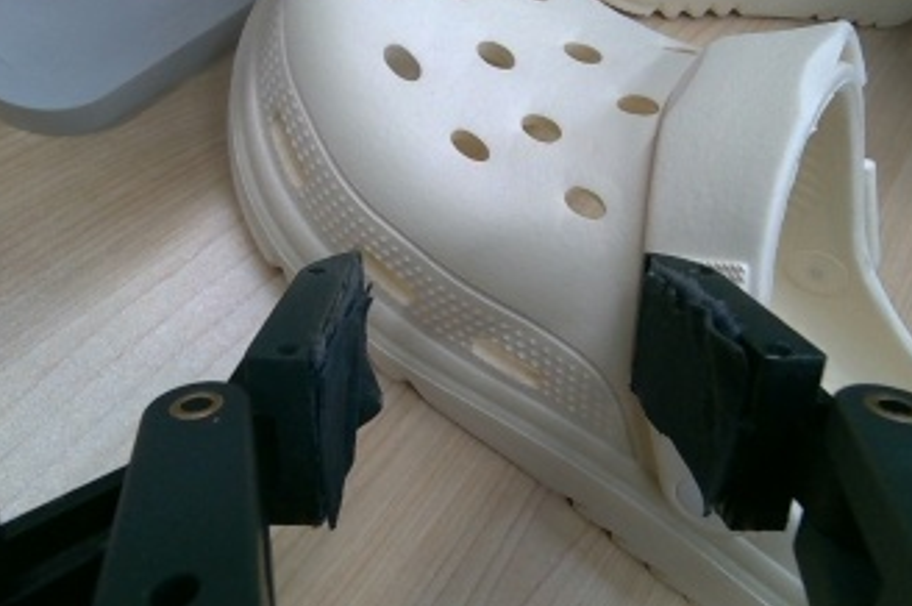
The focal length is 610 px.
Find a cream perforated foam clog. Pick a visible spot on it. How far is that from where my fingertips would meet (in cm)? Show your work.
Where the fingertips would meet: pixel (496, 302), depth: about 11.2 cm
Cream perforated foam clog: pixel (487, 137), depth: about 13.1 cm
Forward = object depth - fingertip depth = 13.1 - 11.2 = 1.9 cm
Right of the fingertips: about 0.0 cm
Down from the fingertips: about -3.5 cm
Distance = sqrt(forward^2 + right^2 + down^2) = sqrt(1.9^2 + 0.0^2 + (-3.5)^2) = 4.0 cm
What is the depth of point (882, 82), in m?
0.307
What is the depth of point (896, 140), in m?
0.294
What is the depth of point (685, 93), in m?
0.124
